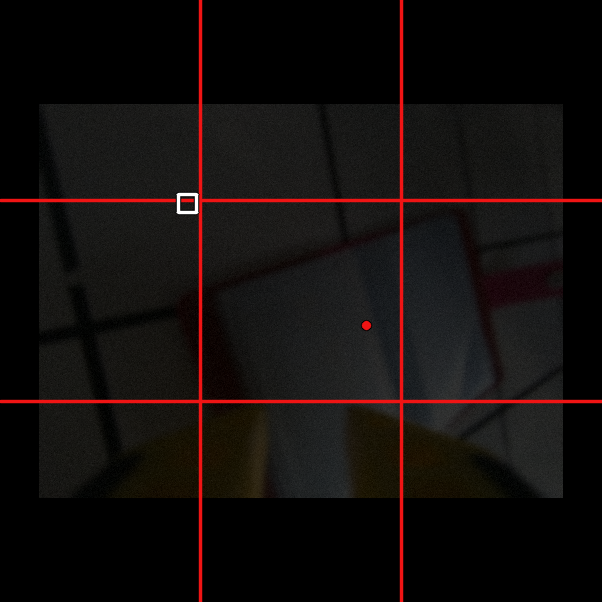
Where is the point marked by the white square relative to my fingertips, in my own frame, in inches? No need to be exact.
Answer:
2 inches to the left, 2 inches up, 2 inches forward
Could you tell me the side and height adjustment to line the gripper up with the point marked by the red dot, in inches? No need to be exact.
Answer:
1 inch to the right, 0 inches up
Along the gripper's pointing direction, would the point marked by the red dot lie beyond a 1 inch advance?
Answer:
yes
